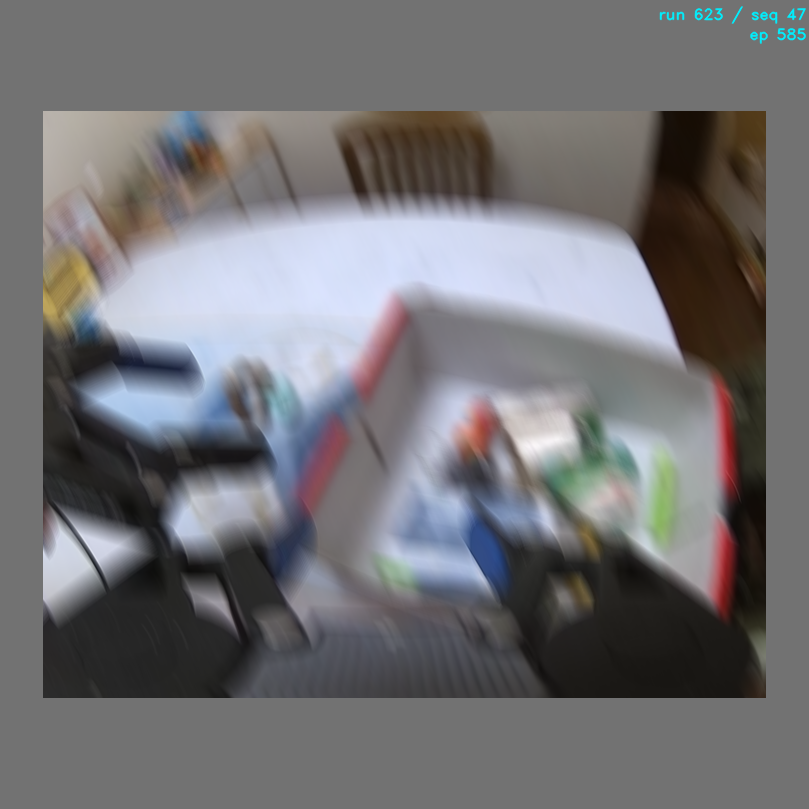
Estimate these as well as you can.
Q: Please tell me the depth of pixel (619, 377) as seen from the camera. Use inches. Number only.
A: 10.4
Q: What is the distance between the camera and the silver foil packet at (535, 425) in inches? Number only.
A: 11.3
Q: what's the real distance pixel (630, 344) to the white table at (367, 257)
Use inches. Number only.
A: 15.0
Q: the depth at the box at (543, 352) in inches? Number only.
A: 11.1
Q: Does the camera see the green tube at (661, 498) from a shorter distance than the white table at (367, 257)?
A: Yep.
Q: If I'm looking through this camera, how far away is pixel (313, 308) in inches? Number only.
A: 18.1
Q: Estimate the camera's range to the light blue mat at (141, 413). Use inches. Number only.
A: 16.4
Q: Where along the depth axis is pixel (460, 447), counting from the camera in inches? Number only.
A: 12.1
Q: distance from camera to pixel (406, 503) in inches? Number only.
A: 12.1
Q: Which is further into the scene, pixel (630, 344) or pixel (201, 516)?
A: pixel (201, 516)
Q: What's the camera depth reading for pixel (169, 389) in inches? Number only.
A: 16.9
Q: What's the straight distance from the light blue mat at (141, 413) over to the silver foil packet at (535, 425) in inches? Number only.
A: 18.7
